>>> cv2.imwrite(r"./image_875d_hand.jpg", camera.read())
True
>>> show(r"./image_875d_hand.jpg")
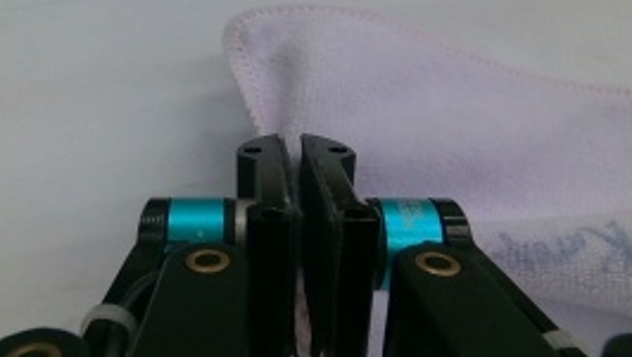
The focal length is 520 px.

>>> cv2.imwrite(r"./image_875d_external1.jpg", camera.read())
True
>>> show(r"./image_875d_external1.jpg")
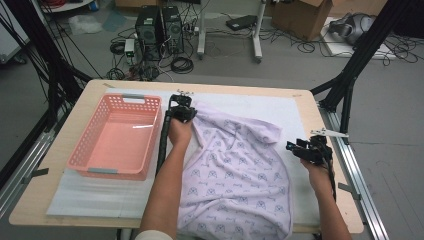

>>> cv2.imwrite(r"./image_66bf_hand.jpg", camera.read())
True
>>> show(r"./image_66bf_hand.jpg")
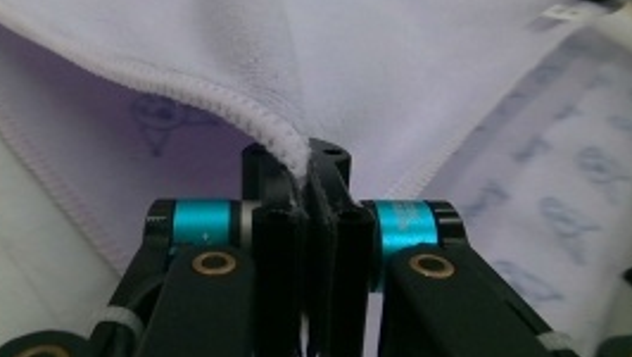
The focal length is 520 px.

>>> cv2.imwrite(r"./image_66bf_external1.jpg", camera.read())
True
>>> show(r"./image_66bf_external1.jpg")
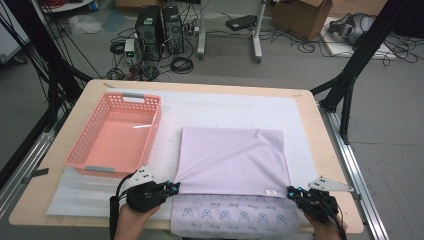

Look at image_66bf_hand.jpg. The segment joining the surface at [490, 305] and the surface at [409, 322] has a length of 10 mm.
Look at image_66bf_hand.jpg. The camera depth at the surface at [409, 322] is 69 mm.
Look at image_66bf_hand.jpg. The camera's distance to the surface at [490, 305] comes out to 68 mm.
